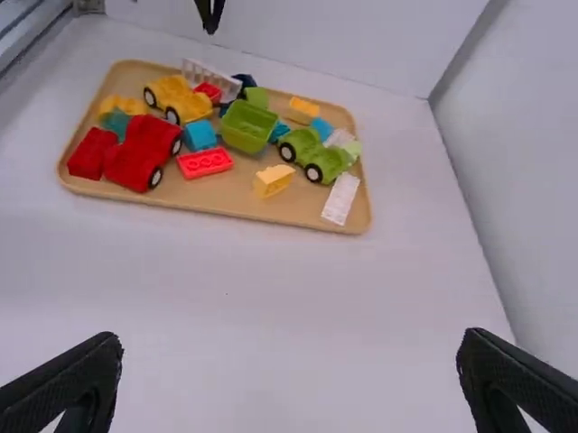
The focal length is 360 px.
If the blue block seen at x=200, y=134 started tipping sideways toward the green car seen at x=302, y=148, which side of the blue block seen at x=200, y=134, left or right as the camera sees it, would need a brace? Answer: Right
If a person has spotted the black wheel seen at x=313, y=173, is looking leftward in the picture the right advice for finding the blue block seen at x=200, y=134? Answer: Yes
